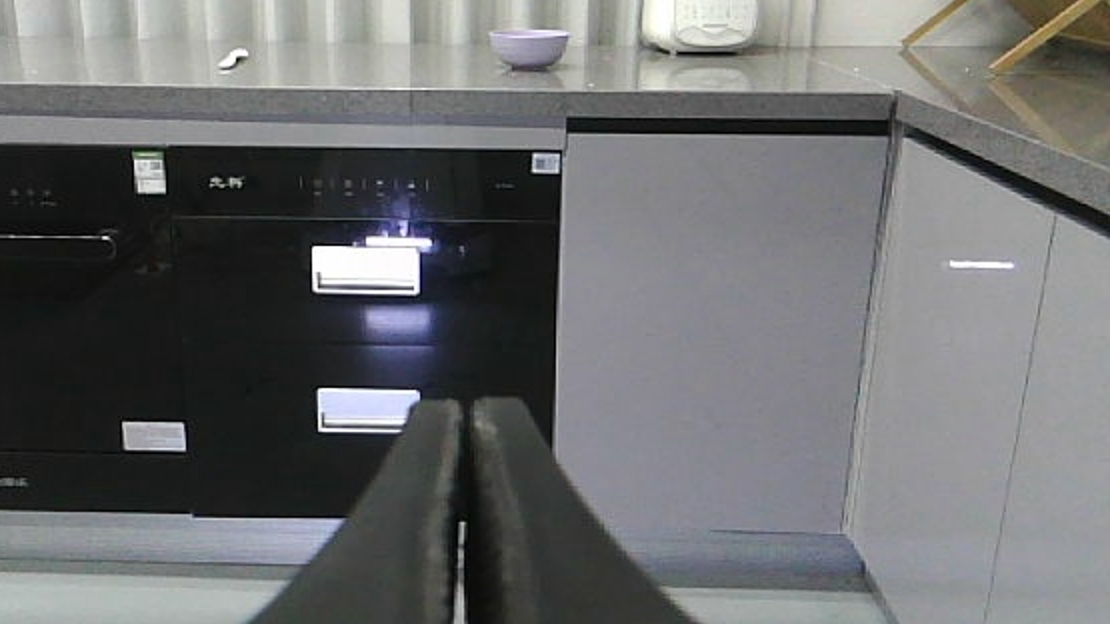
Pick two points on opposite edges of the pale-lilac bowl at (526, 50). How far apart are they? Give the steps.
Actual size: about 11.6 cm
Endpoints: (493, 50), (565, 50)
Apparent size = 565 - 493 = 72 px
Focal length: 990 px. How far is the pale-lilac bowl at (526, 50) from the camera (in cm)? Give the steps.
Depth = focal length * actual size / apparent size = 990 * 11.6 / 72 = 159.5 cm
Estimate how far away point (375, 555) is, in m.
0.08
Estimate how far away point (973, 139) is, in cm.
117.6
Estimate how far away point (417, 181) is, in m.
1.48
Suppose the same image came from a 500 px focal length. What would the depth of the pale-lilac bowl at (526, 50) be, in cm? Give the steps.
Depth = focal length * actual size / apparent size = 500 * 11.6 / 72 = 80.6 cm
